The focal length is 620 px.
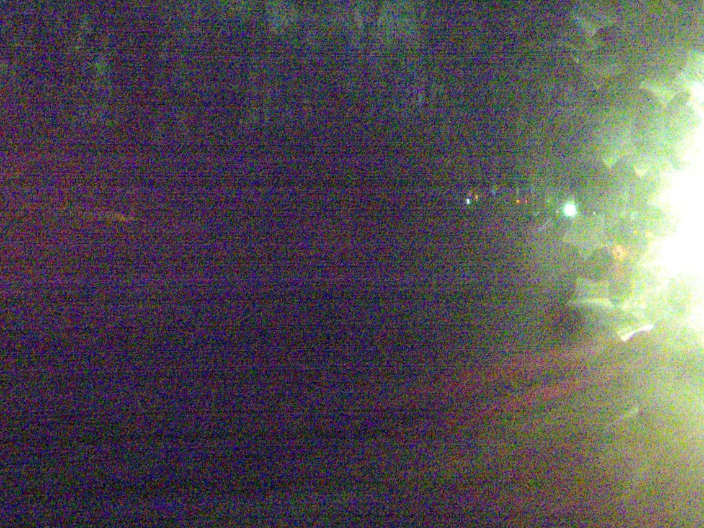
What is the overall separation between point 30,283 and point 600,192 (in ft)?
36.7

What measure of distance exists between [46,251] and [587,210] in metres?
10.0

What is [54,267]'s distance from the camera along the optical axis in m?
4.03

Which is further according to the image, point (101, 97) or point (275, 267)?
point (275, 267)

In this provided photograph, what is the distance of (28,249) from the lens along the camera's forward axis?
427 centimetres

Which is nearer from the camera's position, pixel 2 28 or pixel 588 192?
pixel 2 28

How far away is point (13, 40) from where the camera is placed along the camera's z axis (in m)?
4.70

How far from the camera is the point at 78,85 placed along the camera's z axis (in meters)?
4.87

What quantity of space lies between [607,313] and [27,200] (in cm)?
993

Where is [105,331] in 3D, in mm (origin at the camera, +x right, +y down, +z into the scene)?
(-7081, 1847, 18552)

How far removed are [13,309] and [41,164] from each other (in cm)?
95

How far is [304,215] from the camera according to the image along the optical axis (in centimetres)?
627

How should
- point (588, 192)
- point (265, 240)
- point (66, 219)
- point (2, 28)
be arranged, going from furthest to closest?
point (588, 192)
point (265, 240)
point (2, 28)
point (66, 219)

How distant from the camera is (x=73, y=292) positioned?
383 centimetres

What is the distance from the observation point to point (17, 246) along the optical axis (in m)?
4.14

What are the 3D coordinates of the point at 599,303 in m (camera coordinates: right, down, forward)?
(4.66, 0.71, 11.37)

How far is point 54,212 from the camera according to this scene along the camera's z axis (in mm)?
3929

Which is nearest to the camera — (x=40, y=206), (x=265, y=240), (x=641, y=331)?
(x=40, y=206)

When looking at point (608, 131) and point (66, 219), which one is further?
point (608, 131)

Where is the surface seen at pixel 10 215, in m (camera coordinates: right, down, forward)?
(-2.17, -0.31, 4.06)

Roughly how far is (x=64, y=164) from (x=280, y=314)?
4.69m

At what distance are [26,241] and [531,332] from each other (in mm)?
15742

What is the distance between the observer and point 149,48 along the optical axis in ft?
15.4
